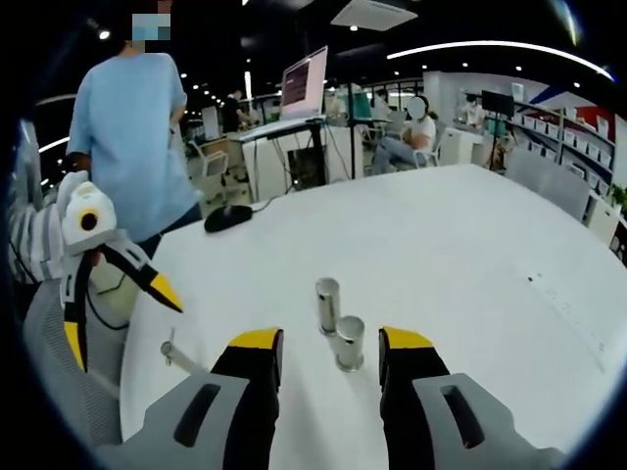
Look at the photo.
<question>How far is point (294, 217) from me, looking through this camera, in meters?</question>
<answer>Close to 0.398 meters.</answer>
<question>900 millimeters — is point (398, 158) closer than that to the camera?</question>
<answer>no</answer>
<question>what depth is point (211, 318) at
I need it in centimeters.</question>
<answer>About 20.9 centimeters.</answer>
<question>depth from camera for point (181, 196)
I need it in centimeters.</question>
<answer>That's 46.1 centimeters.</answer>
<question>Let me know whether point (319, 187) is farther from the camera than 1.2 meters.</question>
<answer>no</answer>
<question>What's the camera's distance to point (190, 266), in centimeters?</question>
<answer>Somewhere near 29.4 centimeters.</answer>
